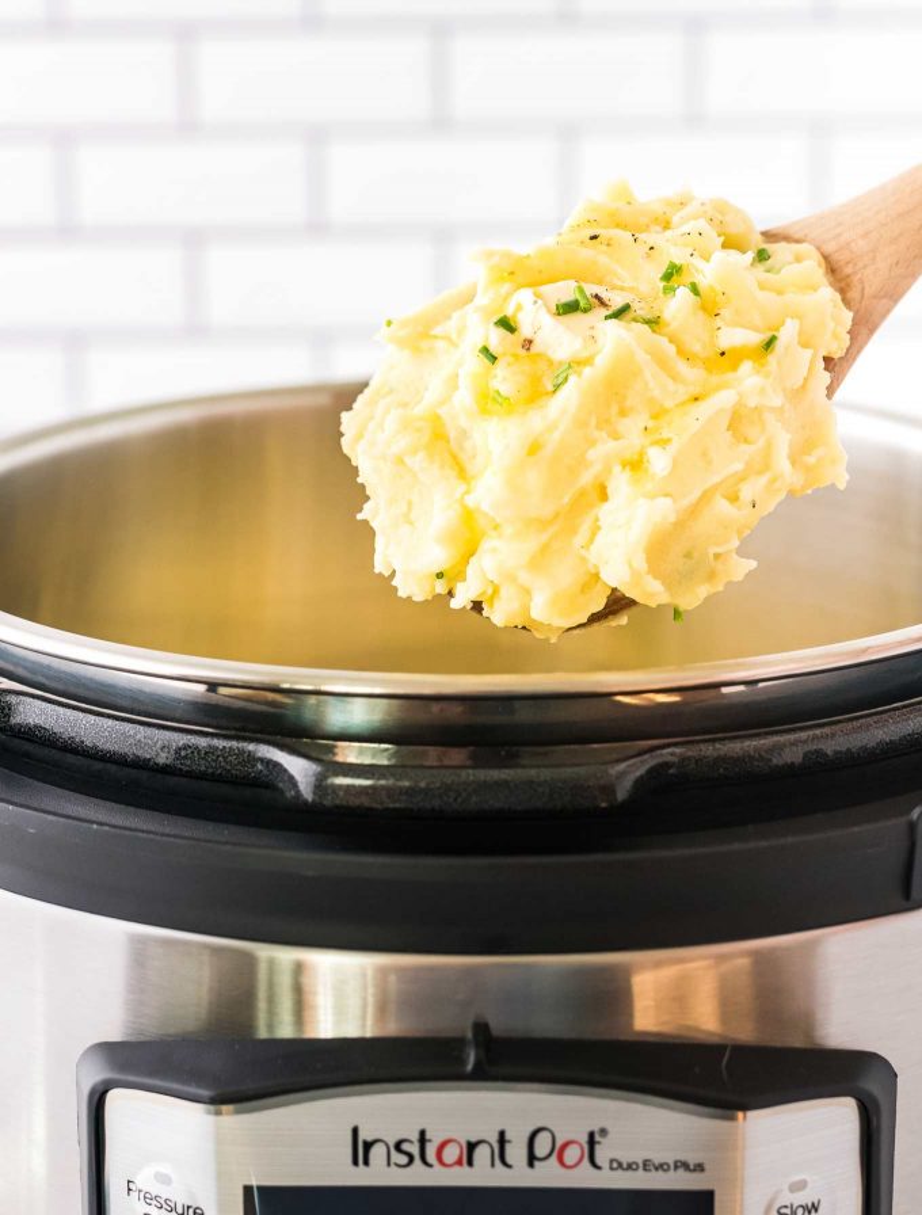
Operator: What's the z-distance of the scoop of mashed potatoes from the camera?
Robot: Around 54.7 cm.
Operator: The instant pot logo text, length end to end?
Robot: It's about 7.6 cm long.
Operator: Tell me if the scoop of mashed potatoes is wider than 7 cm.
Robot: Yes
